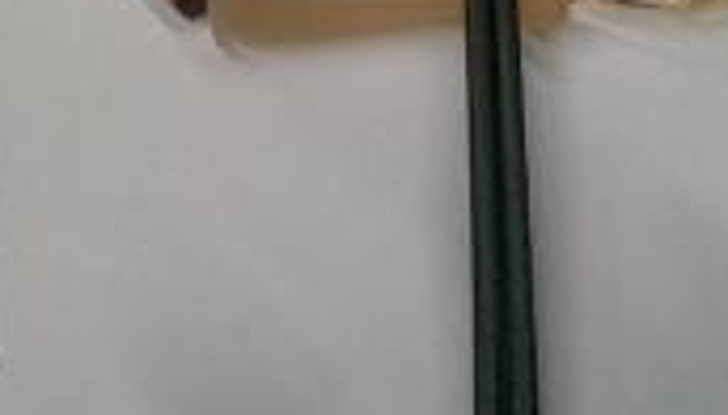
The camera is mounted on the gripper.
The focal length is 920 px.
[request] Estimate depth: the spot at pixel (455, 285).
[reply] 16.8 centimetres
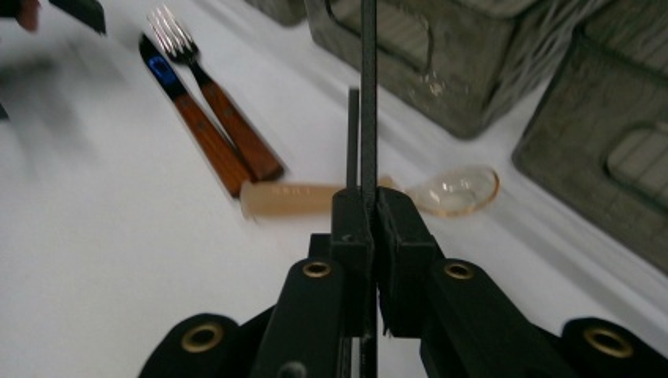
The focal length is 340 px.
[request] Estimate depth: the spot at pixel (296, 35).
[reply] 26.9 centimetres
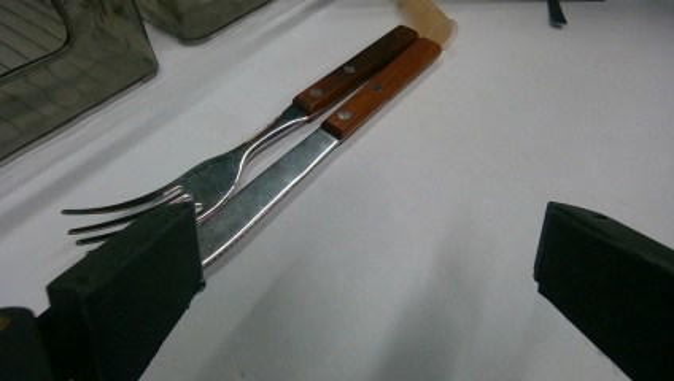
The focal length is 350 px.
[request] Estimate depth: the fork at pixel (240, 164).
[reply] 14.8 centimetres
